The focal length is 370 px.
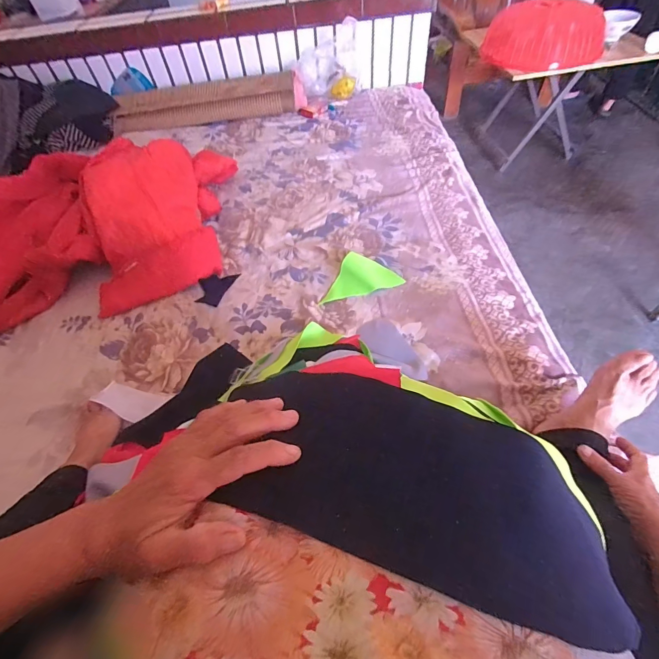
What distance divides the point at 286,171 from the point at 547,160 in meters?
1.639

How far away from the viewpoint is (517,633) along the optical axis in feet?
0.640

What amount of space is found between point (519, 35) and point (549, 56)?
0.511 feet

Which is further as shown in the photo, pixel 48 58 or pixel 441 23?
pixel 441 23

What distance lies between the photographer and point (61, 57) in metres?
1.134

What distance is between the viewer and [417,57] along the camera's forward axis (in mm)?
1337

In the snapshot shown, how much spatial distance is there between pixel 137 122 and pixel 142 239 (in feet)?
2.225

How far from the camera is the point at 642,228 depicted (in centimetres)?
176.0

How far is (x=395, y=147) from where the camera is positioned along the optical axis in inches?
45.25

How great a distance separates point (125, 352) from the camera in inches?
28.79

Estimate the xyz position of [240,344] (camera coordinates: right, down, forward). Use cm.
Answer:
(-18.0, 3.0, 74.8)

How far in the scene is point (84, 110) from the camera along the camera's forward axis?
3.779 ft

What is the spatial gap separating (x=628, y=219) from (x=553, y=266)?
554 millimetres

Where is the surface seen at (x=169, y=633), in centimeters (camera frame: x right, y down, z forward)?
(-8.9, 16.9, 20.6)

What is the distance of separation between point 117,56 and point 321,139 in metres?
0.700

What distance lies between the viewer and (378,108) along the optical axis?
129.4 cm

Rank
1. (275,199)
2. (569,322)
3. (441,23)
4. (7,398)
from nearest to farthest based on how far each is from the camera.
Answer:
(7,398) → (275,199) → (569,322) → (441,23)

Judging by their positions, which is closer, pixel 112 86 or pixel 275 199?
pixel 275 199

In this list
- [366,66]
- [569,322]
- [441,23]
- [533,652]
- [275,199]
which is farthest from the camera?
[441,23]

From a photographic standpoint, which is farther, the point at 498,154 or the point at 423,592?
the point at 498,154

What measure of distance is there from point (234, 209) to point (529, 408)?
838 mm

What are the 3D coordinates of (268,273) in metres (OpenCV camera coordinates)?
(-0.142, -0.130, 0.863)

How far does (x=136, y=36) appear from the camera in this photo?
45.76 inches
